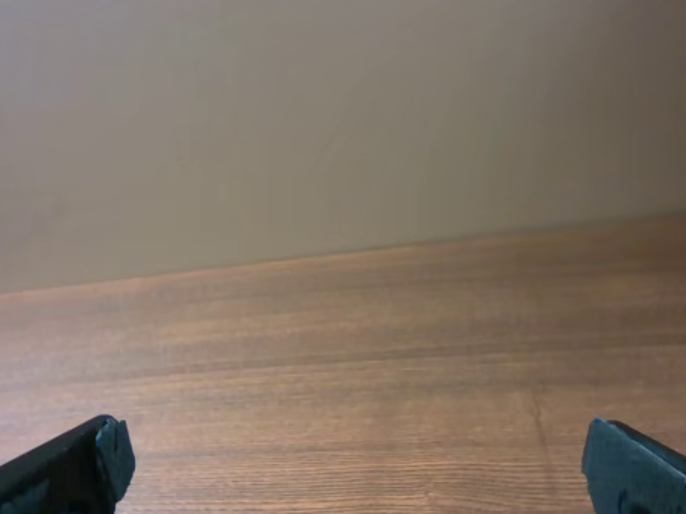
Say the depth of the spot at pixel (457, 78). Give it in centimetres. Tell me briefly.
Estimated at 52.8 centimetres.
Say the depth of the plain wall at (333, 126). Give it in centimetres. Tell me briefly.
Estimated at 56.4 centimetres.
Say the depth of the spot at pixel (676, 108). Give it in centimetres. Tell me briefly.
Estimated at 52.0 centimetres.
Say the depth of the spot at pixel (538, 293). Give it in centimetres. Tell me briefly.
Estimated at 47.0 centimetres.
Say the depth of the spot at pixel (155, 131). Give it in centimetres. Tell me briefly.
Estimated at 58.6 centimetres.
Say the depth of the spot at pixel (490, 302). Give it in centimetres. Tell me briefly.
Estimated at 47.1 centimetres.
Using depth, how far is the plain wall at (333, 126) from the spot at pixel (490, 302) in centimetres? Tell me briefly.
roughly 26.4 centimetres
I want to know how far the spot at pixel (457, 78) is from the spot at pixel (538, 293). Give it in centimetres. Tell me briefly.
They're about 24.5 centimetres apart.
